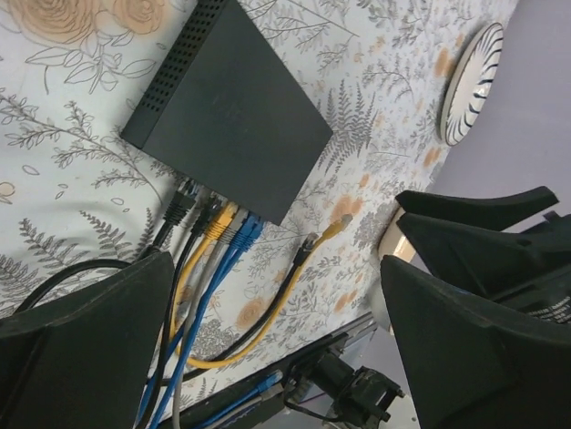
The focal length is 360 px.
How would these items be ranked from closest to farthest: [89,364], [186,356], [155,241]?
[89,364] < [155,241] < [186,356]

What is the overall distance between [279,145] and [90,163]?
0.132 metres

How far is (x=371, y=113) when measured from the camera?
415 mm

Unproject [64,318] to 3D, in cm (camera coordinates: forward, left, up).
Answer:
(7.7, 4.9, -2.3)

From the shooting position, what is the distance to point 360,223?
0.529 m

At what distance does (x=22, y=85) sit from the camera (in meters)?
0.159

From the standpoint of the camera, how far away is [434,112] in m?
0.572

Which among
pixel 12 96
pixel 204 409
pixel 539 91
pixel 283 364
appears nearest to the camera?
pixel 12 96

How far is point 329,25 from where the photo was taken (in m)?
0.299

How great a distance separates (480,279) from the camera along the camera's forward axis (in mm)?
254

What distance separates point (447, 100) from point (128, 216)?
520 mm

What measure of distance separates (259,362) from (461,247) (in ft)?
1.037

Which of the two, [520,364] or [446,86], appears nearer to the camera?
[520,364]

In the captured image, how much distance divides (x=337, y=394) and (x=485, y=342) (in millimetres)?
581

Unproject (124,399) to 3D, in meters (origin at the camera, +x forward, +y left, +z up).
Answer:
(0.103, 0.048, -0.055)

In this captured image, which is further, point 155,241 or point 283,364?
point 283,364

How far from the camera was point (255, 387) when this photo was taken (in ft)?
1.593

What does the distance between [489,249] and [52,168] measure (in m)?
0.274

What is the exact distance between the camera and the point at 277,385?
0.533 meters

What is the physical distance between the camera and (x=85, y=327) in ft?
0.269

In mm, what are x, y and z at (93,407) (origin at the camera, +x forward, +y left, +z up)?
(86, 48, -48)

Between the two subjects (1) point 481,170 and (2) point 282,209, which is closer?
(2) point 282,209

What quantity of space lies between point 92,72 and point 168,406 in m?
0.317
